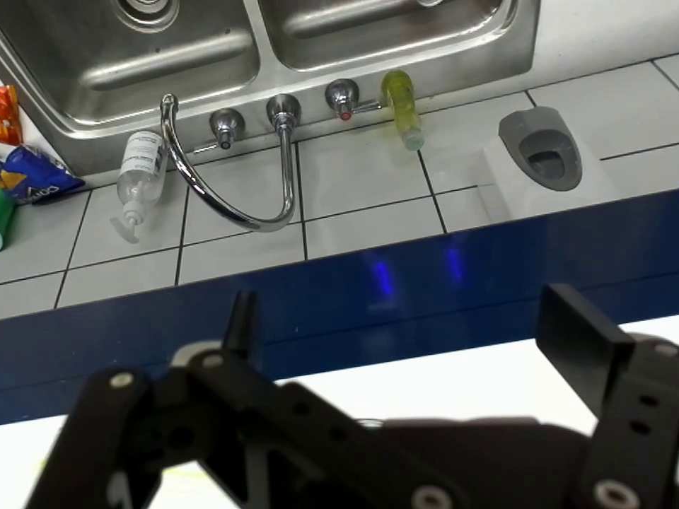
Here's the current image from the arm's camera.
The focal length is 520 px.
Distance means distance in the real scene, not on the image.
Input: Now find how far the spot at pixel column 657, row 254 is from the spot at pixel column 677, row 356. Roughly is fine. Reply in plain English.
Output: Roughly 17cm in a straight line.
Input: Which would the camera see as farther away: the spot at pixel column 657, row 254 or the spot at pixel column 474, row 109? Reply in plain English.
Output: The spot at pixel column 474, row 109, it's more distant.
Input: What is the depth value of the spot at pixel column 153, row 61? Roughly is fine. Reply in plain English.
Output: The camera is 90cm from the spot at pixel column 153, row 61.
Input: What distance separates the spot at pixel column 571, row 326 from the camera? Roughly is fine. Reply in plain English.
Output: Estimated at 14cm.
Input: what is distance between the spot at pixel column 571, row 326 and the spot at pixel column 119, row 243
Roughly is fine. Reply in plain English.
Output: roughly 83cm
Input: Quick one: depth of the spot at pixel column 677, row 356? Roughly is fine. Reply in plain English.
Output: 12cm, roughly.
Input: How far off is the spot at pixel column 119, row 243 from whoever took this picture? Roughly is fine. Reply in plain English.
Output: Looks like 85cm.
Input: How far into the scene is the spot at pixel column 477, row 247, counting from the camera? Roughly is fine. Reply in plain English.
Output: Looks like 29cm.
